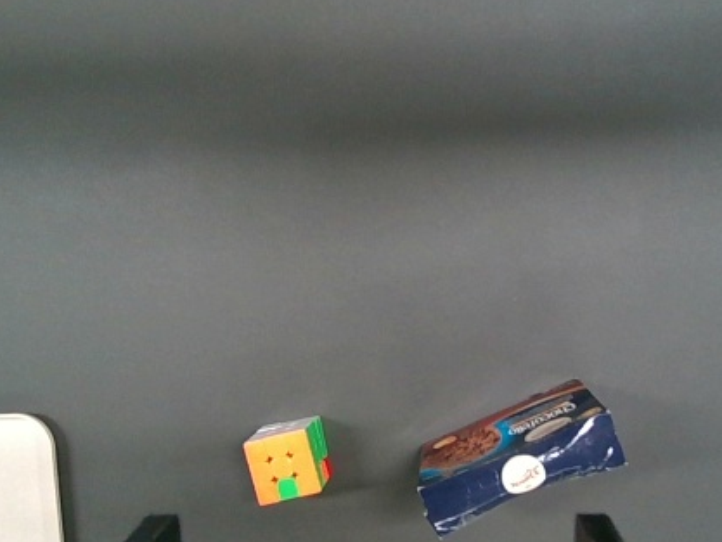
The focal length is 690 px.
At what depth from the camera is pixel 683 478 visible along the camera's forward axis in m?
0.600

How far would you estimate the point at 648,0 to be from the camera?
0.595m

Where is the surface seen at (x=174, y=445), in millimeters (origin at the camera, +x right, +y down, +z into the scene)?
(-172, 162, 649)

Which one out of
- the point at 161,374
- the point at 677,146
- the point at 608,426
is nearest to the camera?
the point at 608,426

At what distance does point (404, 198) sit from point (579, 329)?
0.198 metres

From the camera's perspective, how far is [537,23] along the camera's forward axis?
60.6 centimetres

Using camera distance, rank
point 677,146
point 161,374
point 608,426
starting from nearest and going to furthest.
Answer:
point 608,426 → point 677,146 → point 161,374

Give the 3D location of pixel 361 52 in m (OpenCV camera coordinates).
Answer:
(0.001, -0.195, 0.623)

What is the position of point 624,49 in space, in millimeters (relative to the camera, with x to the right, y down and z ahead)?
(233, -196, 599)

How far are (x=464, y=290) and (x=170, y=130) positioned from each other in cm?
30.2

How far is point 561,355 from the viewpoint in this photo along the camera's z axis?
0.608 meters

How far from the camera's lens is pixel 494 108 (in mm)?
611

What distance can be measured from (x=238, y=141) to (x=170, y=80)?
0.266 feet

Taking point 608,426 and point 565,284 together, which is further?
point 565,284

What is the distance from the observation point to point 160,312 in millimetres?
646

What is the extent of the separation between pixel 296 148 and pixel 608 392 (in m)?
0.359

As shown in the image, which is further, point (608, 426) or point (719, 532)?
point (719, 532)

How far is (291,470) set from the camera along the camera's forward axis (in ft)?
1.856

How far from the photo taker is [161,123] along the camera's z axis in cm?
64.2

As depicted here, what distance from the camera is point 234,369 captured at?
0.640m

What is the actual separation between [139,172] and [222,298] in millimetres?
137

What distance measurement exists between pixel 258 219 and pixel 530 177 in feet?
0.814
